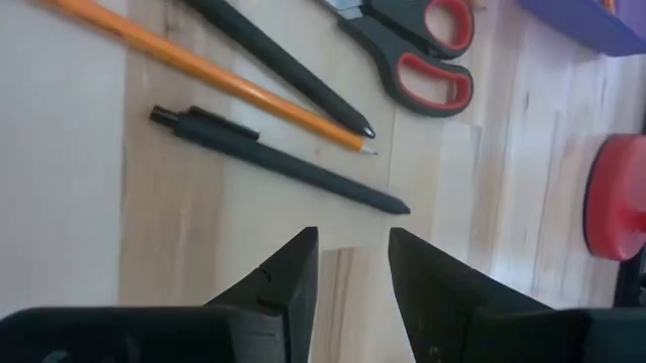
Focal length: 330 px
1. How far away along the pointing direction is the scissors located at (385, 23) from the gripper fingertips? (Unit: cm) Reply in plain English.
I'd say 9.4 cm.
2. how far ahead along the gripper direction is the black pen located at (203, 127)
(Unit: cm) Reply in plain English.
3.1 cm in the pointing direction.
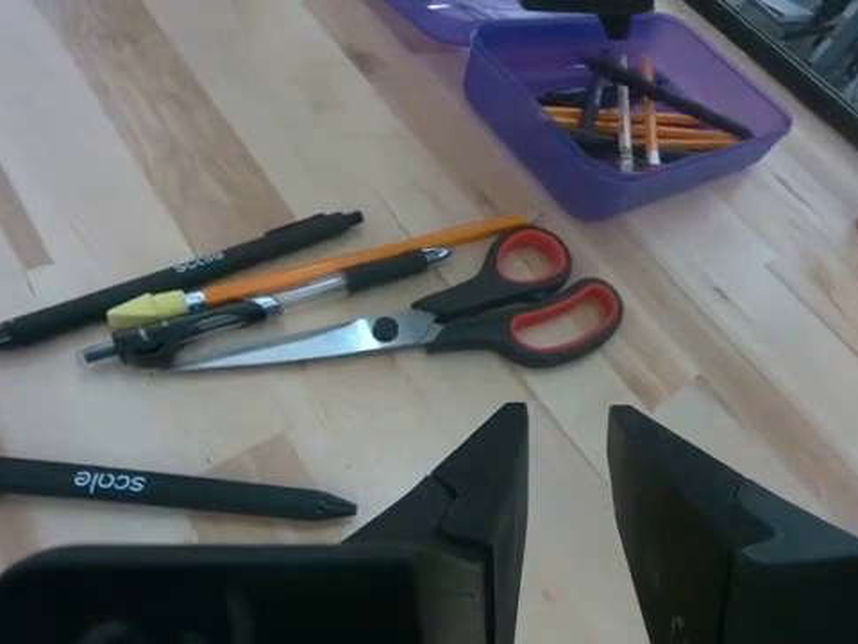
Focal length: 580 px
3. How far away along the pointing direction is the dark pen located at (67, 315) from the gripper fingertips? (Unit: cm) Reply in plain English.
I'd say 9.0 cm.
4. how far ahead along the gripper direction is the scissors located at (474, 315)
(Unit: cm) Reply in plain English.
14.9 cm in the pointing direction.
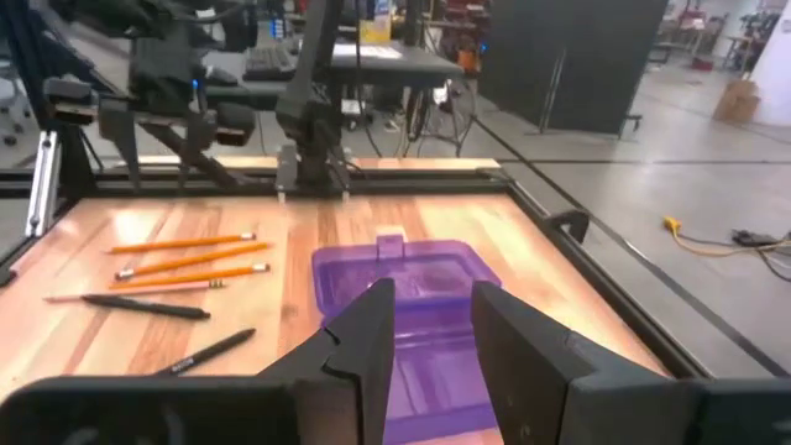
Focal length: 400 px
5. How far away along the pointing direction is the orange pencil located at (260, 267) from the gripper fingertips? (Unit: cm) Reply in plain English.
I'd say 36.1 cm.
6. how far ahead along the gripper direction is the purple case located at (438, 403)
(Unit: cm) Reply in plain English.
18.9 cm in the pointing direction.
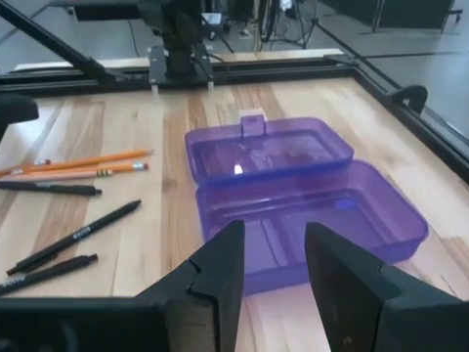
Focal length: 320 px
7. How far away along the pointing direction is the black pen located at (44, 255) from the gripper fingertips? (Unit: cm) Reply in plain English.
I'd say 17.5 cm.
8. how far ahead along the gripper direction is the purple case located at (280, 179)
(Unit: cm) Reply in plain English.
27.0 cm in the pointing direction.
